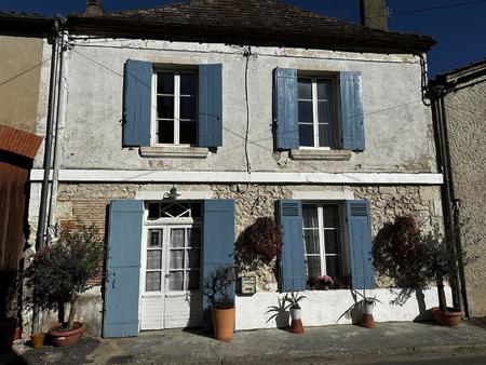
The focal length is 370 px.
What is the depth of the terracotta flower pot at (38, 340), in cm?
544.9
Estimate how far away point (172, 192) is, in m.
6.441
